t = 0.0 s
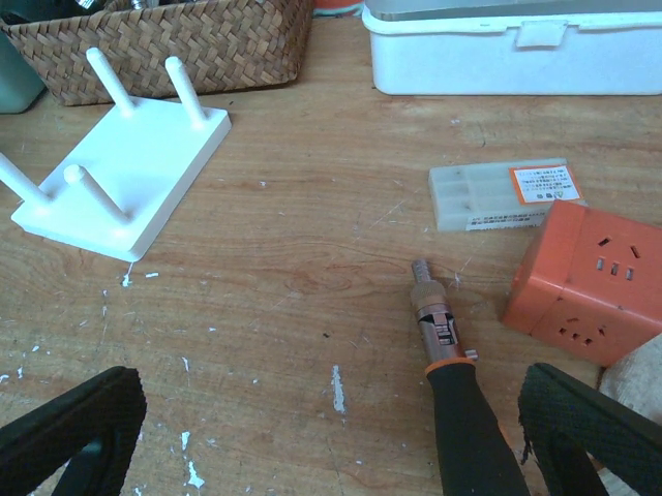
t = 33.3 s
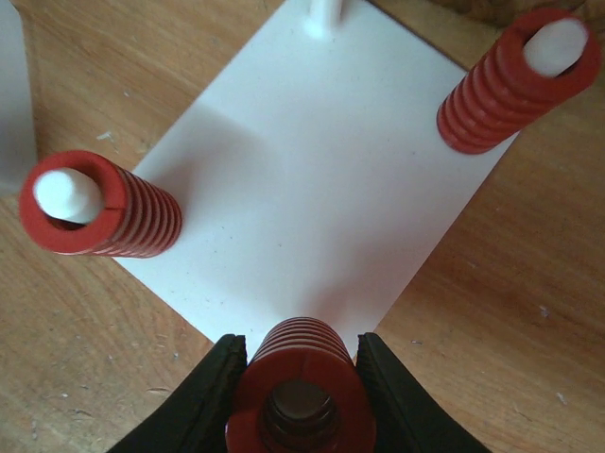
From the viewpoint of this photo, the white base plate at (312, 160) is 158 mm away.
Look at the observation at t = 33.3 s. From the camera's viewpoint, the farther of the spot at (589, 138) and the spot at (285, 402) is the spot at (589, 138).
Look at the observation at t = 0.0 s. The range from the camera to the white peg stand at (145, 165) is 335 mm.
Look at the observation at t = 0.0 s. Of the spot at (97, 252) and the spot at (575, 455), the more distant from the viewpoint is the spot at (97, 252).
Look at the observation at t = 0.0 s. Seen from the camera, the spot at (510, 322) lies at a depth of 233 mm.
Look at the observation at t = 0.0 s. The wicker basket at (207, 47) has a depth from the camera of 351 mm.
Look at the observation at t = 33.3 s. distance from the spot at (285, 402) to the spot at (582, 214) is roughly 169 mm
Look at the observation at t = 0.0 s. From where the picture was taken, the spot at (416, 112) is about 359 mm away.
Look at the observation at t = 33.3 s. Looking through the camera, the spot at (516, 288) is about 166 mm away.
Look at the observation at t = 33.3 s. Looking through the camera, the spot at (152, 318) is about 161 mm away.
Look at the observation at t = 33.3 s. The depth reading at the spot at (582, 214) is 171 mm.
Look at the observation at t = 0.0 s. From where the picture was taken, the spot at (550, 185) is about 275 mm away.
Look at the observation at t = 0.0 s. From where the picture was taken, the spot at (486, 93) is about 355 mm away.
